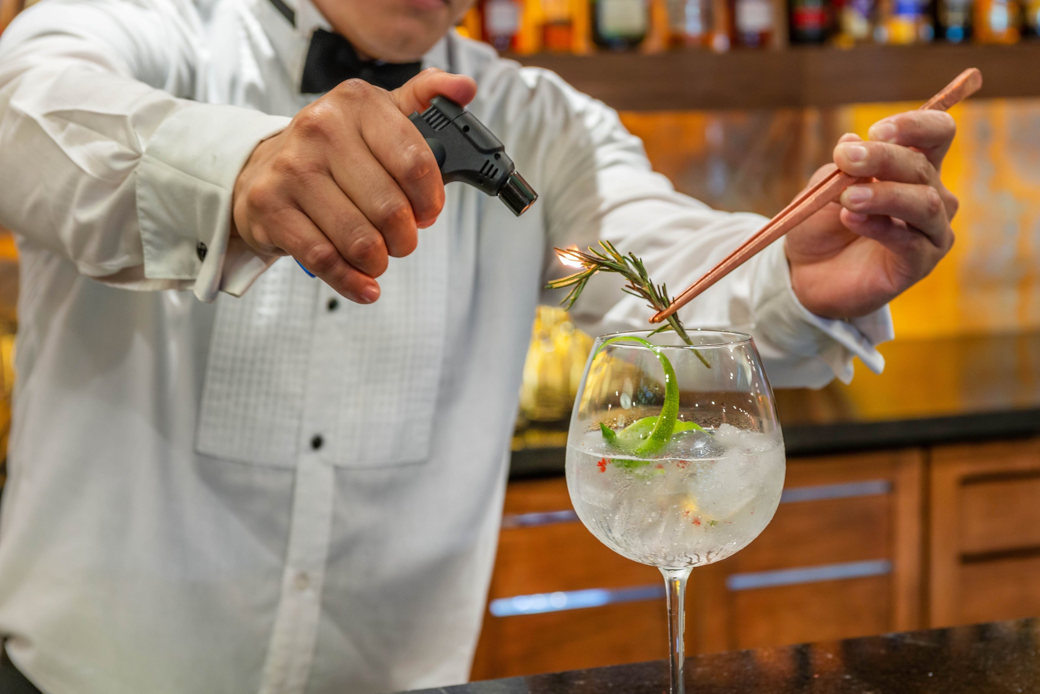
Which sits closer to the camera, the shirt cuff at column 199, row 198 or the black bow tie at column 347, row 66, in this frame?
the shirt cuff
Where along the depth axis is the butane torch lighter at column 471, row 154, counting from the camera?
around 692 millimetres
From this photo, how wide is the shirt cuff at column 199, row 198?
around 78 millimetres
